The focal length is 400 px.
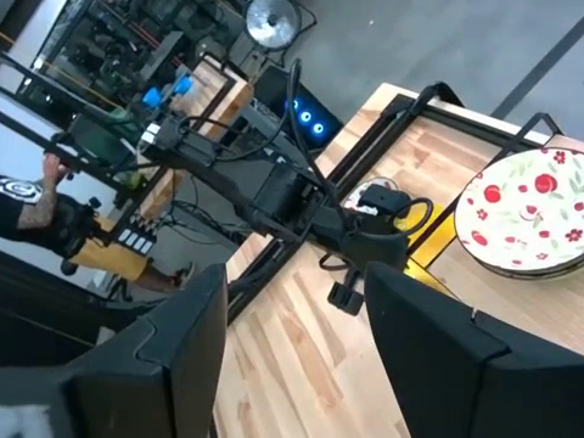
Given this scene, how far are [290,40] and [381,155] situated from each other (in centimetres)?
339.9

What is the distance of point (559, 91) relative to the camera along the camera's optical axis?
157.3 cm

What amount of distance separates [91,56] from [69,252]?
273.2 cm

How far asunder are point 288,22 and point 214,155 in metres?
3.582

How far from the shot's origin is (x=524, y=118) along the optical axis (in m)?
1.611

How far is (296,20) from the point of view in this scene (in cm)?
362.4

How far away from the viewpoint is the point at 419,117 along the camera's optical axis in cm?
82.9

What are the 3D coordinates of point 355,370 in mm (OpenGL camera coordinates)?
(99, -238, -628)

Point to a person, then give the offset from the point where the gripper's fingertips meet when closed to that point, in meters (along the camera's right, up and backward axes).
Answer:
[7,201], offset (-1.405, 0.106, -1.742)

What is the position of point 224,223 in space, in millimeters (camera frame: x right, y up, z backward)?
(-364, -22, -2107)

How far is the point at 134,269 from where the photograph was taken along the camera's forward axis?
6.891 feet

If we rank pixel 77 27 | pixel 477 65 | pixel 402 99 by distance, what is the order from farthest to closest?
pixel 77 27, pixel 477 65, pixel 402 99

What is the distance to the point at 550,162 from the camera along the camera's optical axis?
0.362 meters

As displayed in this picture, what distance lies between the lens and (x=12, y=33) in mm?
3692

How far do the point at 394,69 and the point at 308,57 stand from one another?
1.265m

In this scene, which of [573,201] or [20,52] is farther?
[20,52]

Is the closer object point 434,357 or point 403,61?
point 434,357

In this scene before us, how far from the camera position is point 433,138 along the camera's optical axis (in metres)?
0.770
